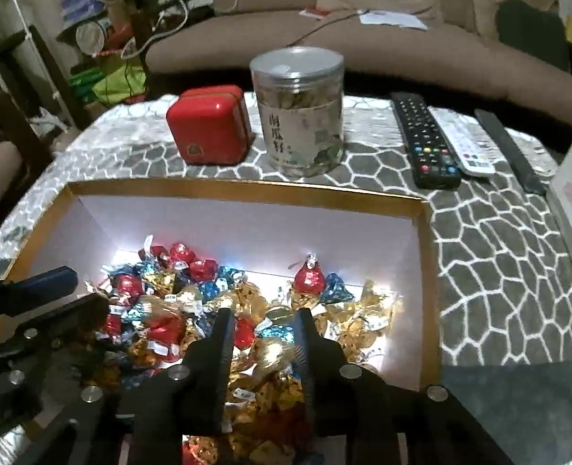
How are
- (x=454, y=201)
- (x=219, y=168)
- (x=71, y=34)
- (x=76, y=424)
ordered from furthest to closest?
1. (x=71, y=34)
2. (x=219, y=168)
3. (x=454, y=201)
4. (x=76, y=424)

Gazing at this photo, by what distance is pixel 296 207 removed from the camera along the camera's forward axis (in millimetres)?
157

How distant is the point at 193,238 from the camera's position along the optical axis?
199mm

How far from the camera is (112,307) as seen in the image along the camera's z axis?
0.170 metres

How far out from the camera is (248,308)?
186mm

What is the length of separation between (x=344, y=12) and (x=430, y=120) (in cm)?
84.4

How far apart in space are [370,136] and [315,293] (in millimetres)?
224

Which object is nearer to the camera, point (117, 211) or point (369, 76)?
point (117, 211)

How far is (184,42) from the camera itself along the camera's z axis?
0.816m

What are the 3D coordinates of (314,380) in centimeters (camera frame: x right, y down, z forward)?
(0.9, 4.3, 7.6)

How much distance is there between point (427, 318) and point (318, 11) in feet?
4.176

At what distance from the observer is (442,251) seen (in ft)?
0.719

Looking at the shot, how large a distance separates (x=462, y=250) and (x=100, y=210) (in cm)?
30.4

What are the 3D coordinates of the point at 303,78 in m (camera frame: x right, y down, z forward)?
(0.016, -0.123, 0.208)

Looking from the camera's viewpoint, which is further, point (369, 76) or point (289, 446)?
point (369, 76)

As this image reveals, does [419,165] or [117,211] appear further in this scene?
[419,165]

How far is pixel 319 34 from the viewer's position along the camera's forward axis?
2.251ft

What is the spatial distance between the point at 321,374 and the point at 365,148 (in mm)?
280

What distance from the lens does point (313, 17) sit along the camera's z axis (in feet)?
2.837

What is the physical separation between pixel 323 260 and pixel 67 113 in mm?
1411

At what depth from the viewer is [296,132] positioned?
0.248m

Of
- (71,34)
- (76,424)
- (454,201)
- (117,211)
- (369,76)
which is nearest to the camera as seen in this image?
(76,424)

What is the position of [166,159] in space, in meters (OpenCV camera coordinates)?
(-0.149, -0.094, 0.336)
